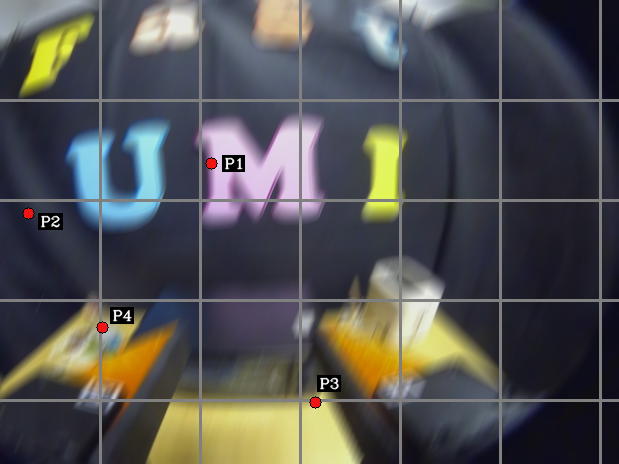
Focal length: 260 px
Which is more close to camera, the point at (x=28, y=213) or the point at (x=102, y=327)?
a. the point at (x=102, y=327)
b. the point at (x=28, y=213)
a.
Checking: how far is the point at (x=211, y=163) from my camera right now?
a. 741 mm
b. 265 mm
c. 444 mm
a.
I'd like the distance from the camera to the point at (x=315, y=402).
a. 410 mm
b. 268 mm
a.
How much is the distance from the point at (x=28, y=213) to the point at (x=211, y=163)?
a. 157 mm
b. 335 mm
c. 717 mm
c.
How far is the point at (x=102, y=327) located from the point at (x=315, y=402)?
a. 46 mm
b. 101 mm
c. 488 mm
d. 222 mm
c.
